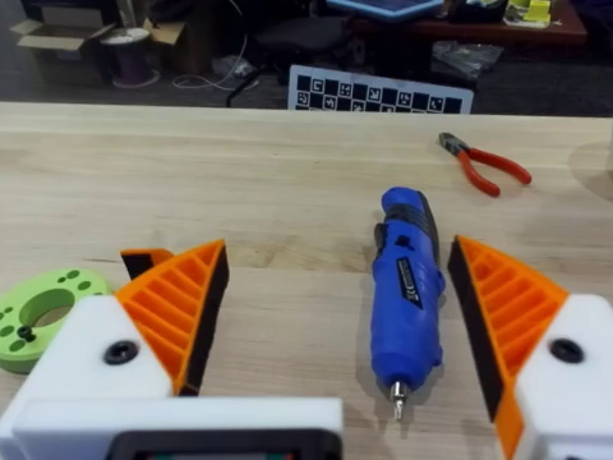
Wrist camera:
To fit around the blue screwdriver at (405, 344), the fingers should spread 4 centimetres.
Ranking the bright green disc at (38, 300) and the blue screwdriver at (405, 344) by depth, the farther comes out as the bright green disc.
